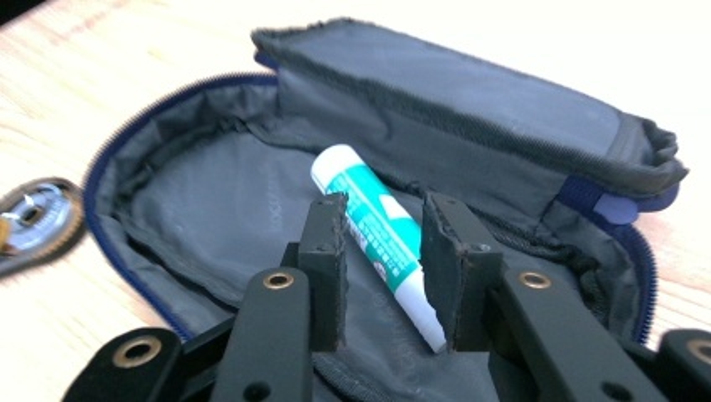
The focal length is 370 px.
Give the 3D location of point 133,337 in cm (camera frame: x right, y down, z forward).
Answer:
(-3.7, 2.3, 6.1)

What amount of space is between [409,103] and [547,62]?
5.36 inches

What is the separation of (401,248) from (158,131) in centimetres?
13.4

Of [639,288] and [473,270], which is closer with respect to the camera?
[473,270]

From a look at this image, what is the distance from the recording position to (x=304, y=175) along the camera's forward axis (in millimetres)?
192

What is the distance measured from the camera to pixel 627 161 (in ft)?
0.411

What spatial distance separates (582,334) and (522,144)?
0.094 metres

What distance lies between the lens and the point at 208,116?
20.1cm

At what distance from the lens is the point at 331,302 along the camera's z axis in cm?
7.8

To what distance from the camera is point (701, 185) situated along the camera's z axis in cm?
17.7

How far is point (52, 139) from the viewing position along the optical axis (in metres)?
0.241

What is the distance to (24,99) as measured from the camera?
0.268 meters

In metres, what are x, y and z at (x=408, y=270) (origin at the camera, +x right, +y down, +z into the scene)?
(0.020, 0.026, 0.136)

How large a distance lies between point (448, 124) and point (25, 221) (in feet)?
0.711

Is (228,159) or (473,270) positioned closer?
(473,270)

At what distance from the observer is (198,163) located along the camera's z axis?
0.196 meters

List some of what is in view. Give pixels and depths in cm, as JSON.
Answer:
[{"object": "dark grey pouch", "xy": [470, 108], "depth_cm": 15.2}, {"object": "open pencil case", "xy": [202, 208], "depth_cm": 17.7}, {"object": "tube", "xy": [378, 226], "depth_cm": 14.8}]

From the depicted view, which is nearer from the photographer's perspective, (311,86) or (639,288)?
(639,288)
